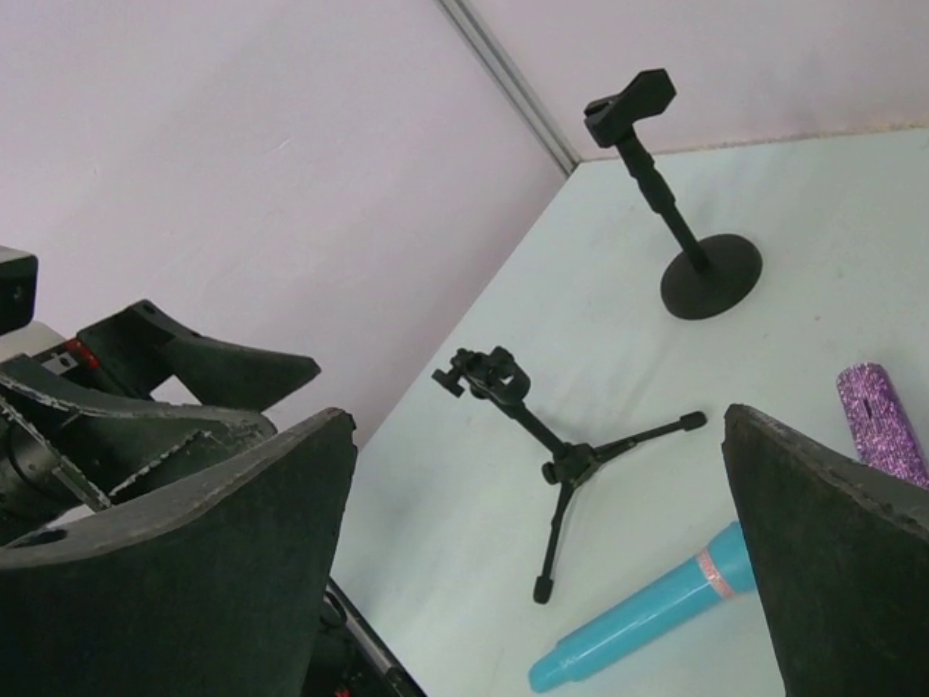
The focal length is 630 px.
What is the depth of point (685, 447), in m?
0.555
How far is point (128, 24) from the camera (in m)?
0.693
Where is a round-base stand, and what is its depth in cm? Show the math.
Position in the image: (701, 293)
Edges: (666, 304), (758, 249)
Apparent size = √((758 − 666)² + (304 − 249)²) = 107 px
True size ≈ 10.8 cm
Distance = focal length × true size / apparent size = 630 × 10.8 / 107 = 63.6 cm
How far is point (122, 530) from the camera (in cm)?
7.6
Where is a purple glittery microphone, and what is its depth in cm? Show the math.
Position in the image: (884, 433)
Edges: (855, 446), (909, 423)
Apparent size = √((909 − 855)² + (446 − 423)²) = 59 px
True size ≈ 3.7 cm
Distance = focal length × true size / apparent size = 630 × 3.7 / 59 = 39.5 cm
